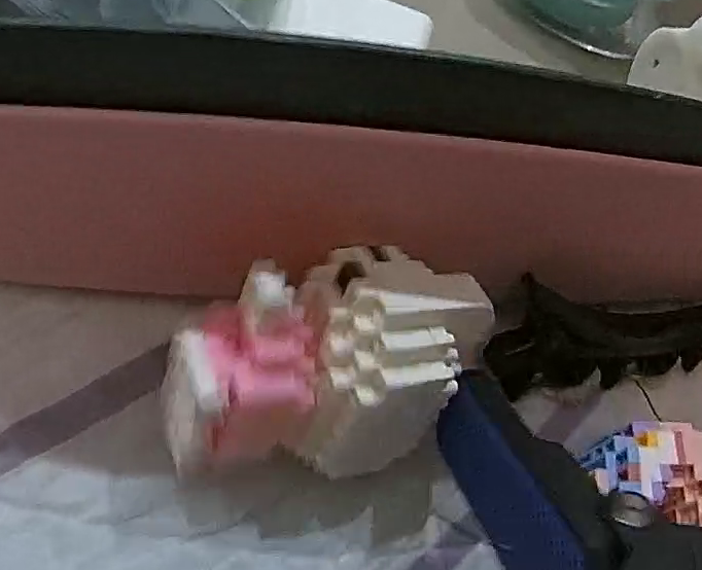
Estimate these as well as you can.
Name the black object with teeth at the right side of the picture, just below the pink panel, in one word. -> Clip
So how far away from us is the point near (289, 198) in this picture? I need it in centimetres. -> Around 9.8 centimetres.
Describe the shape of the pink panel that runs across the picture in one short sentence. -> It is a long, wide band with a gently curved edge.
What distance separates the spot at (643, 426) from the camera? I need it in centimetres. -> Around 12.8 centimetres.
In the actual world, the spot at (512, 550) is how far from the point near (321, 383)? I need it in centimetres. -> Around 4.2 centimetres.
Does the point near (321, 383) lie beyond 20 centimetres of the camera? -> No.
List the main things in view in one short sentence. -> There is a pink and white plastic block figure, a black claw hair clip, a colorful block toy, a dark blue and black object, and a pink panel with a black edge.
